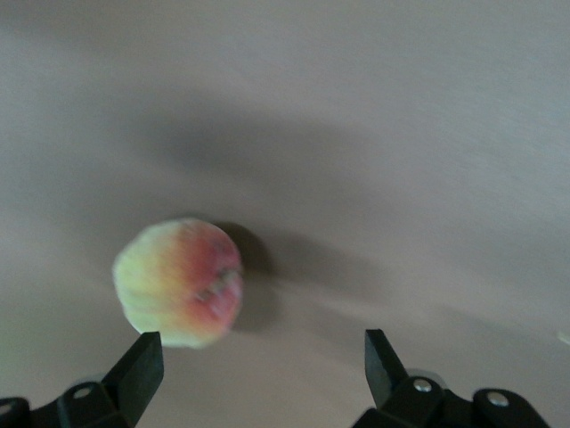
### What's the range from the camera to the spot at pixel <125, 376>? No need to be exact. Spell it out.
twelve centimetres

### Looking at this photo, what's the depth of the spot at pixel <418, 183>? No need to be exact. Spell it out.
twenty centimetres

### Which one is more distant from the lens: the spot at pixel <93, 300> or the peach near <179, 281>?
the spot at pixel <93, 300>

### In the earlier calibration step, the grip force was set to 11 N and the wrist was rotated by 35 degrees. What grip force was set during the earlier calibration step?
11 N

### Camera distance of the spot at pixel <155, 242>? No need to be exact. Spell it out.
twenty centimetres

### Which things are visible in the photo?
A round yellow and red fruit and two black gripper fingers are visible on a pale surface.

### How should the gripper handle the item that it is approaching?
It should close gently around the sides of the item to avoid bruising or rolling it.

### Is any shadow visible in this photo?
Yes, there is.

